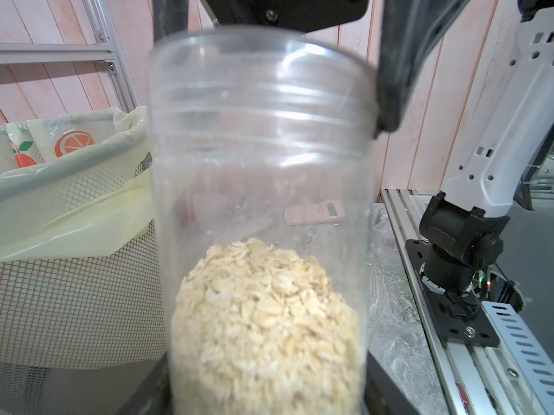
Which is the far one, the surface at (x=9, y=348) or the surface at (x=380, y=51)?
the surface at (x=9, y=348)
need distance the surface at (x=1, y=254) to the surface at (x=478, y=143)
43.3 centimetres
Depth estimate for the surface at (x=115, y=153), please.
14.8 centimetres
